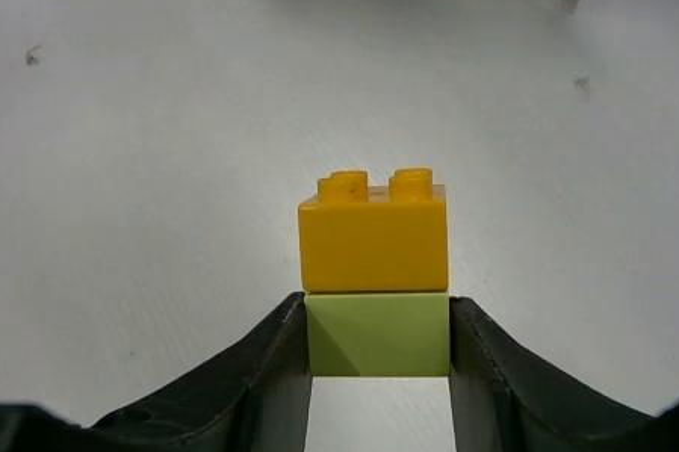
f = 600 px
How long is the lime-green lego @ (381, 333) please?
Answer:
Roughly 0.030 m
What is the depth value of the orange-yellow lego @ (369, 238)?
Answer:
Roughly 0.127 m
